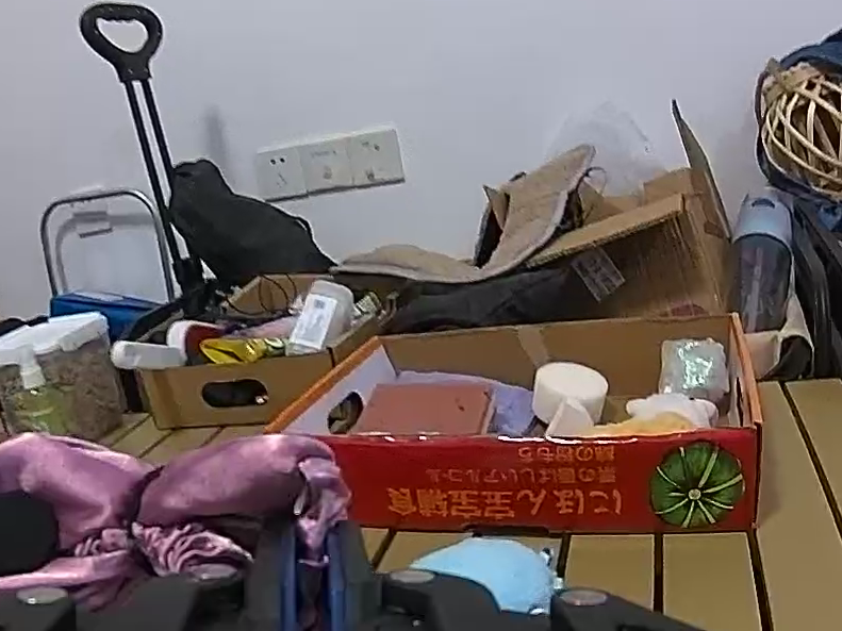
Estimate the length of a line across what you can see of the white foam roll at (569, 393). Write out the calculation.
Actual size ≈ 5.8 cm
Endpoints: (533, 393), (606, 393)
Size in the image = 606 - 533 = 73 px
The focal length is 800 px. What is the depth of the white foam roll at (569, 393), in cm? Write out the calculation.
Depth = focal length × actual size / size in the image = 800 × 5.8 / 73 = 63.6 cm
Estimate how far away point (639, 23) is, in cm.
103.0
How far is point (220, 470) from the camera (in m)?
0.145
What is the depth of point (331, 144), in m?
1.280
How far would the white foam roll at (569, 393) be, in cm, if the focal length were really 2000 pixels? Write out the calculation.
Depth = focal length × actual size / size in the image = 2000 × 5.8 / 73 = 158.9 cm
